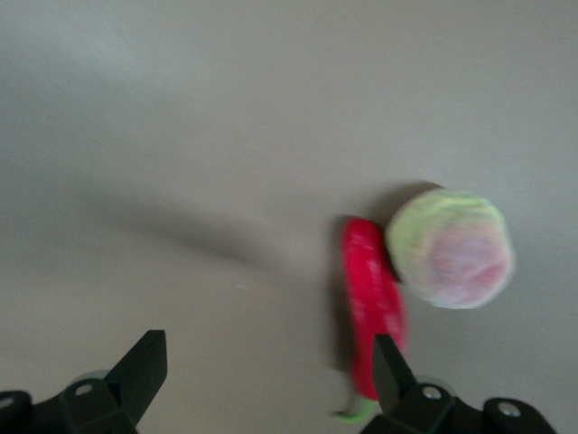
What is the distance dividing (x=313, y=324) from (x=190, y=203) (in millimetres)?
133

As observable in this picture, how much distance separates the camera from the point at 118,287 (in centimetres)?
26.2

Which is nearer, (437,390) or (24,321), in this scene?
(437,390)

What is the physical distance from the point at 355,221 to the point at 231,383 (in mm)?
167

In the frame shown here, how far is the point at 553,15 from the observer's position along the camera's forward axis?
23.2 centimetres

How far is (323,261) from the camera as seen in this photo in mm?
265

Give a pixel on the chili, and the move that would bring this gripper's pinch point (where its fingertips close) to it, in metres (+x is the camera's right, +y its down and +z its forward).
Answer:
(370, 307), offset (0.066, -0.001, 0.083)

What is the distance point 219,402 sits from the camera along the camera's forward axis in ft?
0.947

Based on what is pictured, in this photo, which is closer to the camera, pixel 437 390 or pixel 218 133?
pixel 437 390

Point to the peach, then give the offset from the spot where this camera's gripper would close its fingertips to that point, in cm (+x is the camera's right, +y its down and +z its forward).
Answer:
[451, 246], offset (10.3, -4.7, 3.9)

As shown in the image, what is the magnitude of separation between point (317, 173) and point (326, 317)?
0.114 meters

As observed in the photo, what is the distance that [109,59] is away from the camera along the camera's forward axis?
0.743ft

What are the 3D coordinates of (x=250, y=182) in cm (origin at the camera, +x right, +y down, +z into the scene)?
(-2.9, -2.7, 24.9)

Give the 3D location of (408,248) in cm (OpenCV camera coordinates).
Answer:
(7.4, 1.7, 22.3)

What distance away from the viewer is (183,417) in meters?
0.290

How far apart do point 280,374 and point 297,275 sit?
0.287 ft

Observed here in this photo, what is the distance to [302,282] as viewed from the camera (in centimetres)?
26.8

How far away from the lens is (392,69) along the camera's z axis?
0.235 metres
